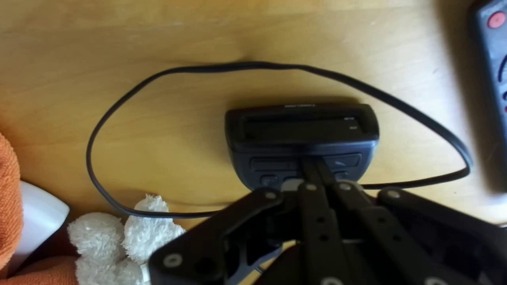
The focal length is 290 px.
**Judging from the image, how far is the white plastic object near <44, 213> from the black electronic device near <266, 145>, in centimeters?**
Approximately 17.9 centimetres

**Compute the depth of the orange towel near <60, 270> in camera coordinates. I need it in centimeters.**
Approximately 22.8 centimetres

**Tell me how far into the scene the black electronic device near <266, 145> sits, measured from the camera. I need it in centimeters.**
Approximately 17.8 centimetres

